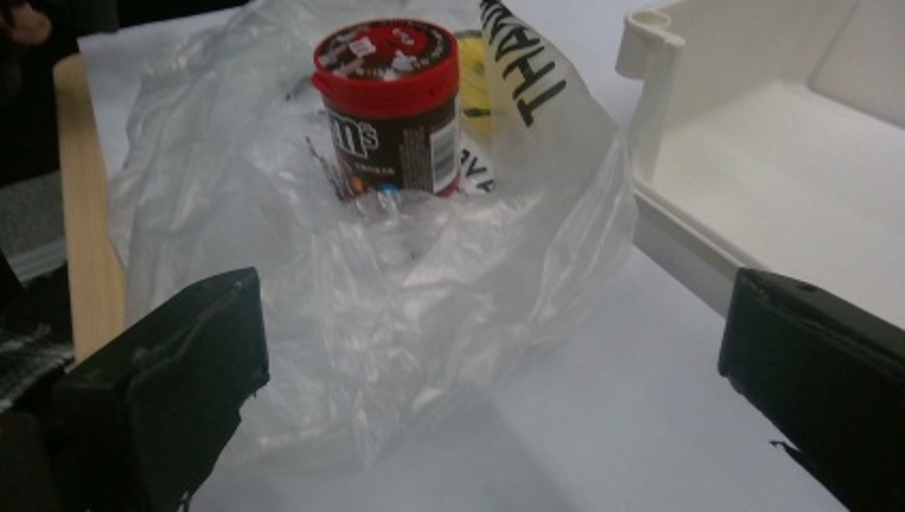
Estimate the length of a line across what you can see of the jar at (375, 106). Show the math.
Actual size ≈ 5.8 cm
Endpoints: (328, 108), (458, 105)
Size in the image = √((458 − 328)² + (108 − 105)²) = 130 px
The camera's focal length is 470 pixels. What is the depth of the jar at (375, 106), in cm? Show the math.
Distance from the camera = focal length × actual size / size in the image = 470 × 5.8 / 130 = 21.0 cm
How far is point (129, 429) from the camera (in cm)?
5.4
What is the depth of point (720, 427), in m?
0.16
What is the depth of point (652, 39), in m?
0.20
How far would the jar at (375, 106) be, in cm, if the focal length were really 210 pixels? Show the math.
Distance from the camera = focal length × actual size / size in the image = 210 × 5.8 / 130 = 9.4 cm
